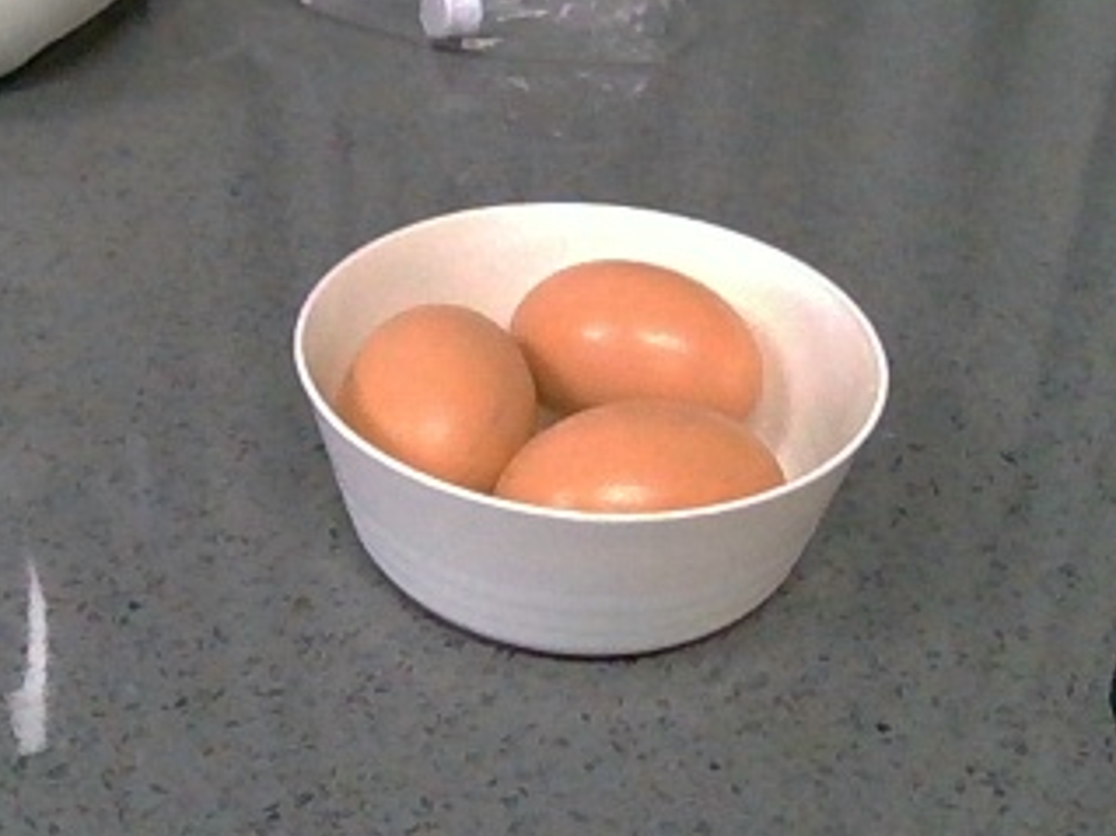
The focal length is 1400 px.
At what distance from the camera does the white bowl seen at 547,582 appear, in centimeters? Roughly 25.0 centimeters from the viewpoint.
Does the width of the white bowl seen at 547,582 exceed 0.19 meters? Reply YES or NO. NO.
